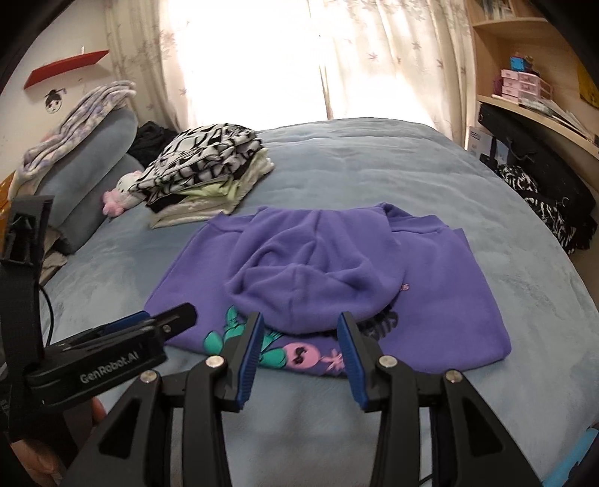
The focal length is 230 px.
Camera-to-pixel x=457, y=289 range, in metres?

0.250 m

camera distance: pixel x=277, y=129 less than pixel x=385, y=194?

Nope

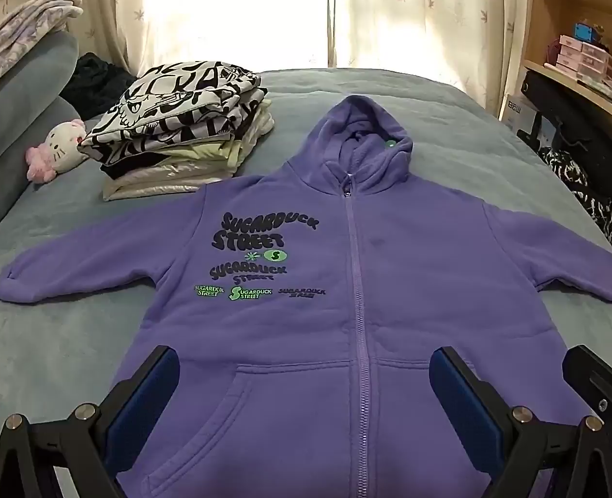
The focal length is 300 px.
Camera-to-pixel x=528, y=128 range, in metres?

0.968 m

camera distance: pixel x=308, y=459 less than pixel x=132, y=246?

Yep

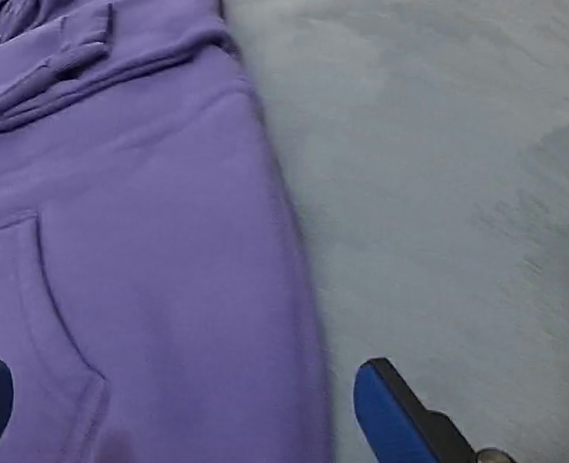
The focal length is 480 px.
Camera-to-pixel x=202, y=424 range, in metres?

0.140 m

camera distance: pixel x=68, y=187 less than pixel x=142, y=329?

Nope

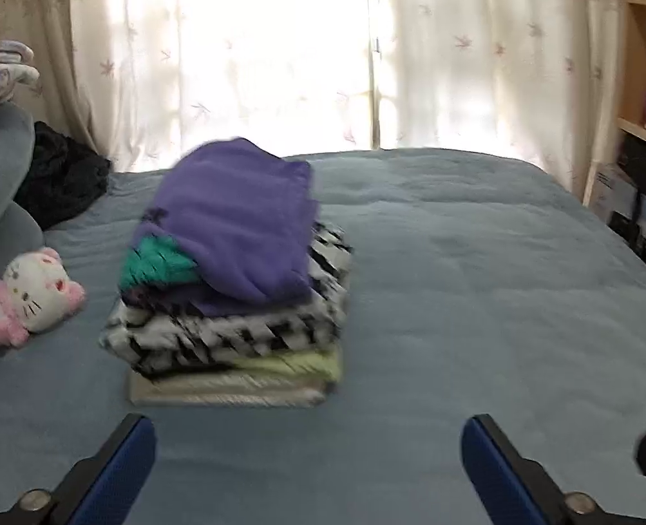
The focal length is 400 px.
Camera-to-pixel x=6, y=94 range, in metres?

0.552 m

camera distance: pixel x=264, y=370 less than pixel x=175, y=21?

Yep

